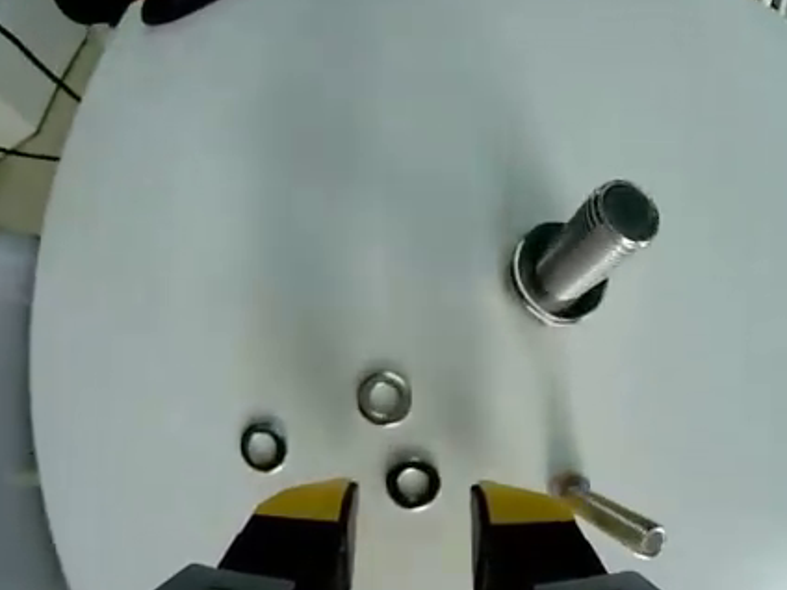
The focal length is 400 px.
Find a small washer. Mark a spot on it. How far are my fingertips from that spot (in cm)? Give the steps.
Where the fingertips would meet: pixel (409, 495), depth ≈ 12.5 cm
Small washer: pixel (385, 390), depth ≈ 13.8 cm
Ahead = object depth − fingertip depth = 13.8 − 12.5 = 1.3 cm
Right of the fingertips ≈ -0.8 cm
Down from the fingertips ≈ -3.5 cm
Distance = √(ahead² + right² + down²) = √(1.3² + (-0.8)² + (-3.5)²) = 3.8 cm
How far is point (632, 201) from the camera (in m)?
0.078
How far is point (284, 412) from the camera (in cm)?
13.8
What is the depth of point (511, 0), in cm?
18.1
